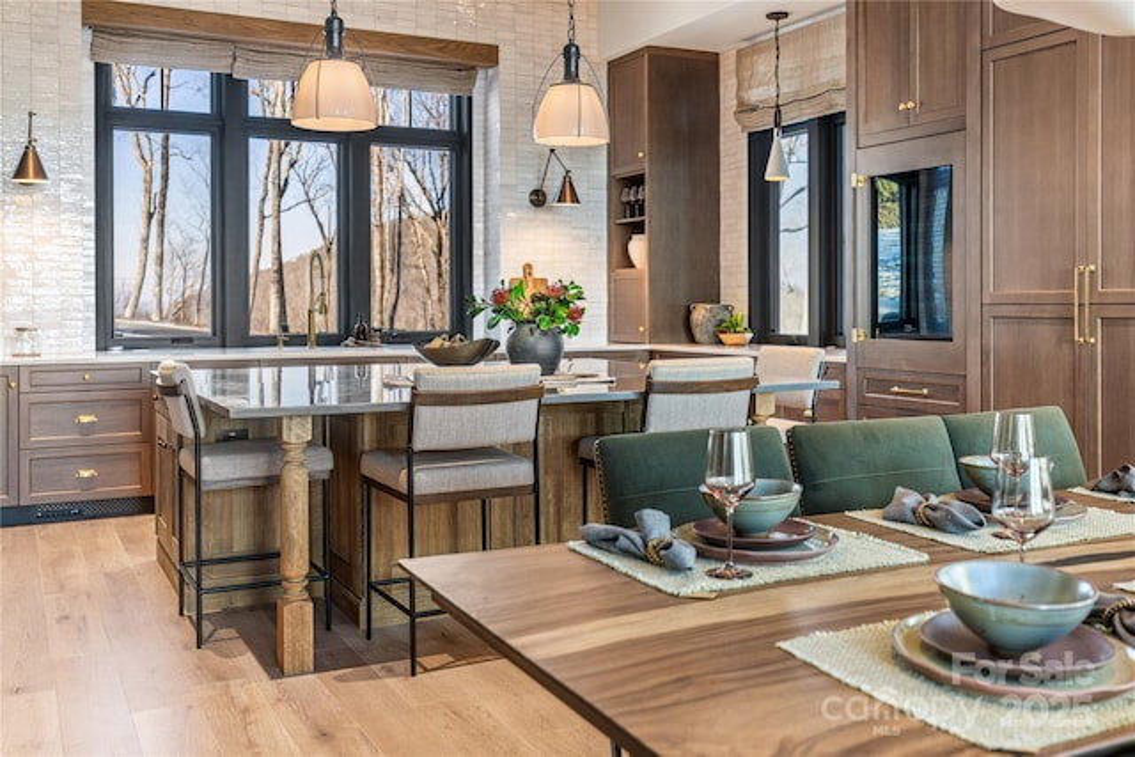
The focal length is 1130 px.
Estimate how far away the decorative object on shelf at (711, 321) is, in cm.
743.4
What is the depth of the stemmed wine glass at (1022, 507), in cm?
143.8
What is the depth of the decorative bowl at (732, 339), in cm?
720.3
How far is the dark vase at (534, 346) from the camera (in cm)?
454.3
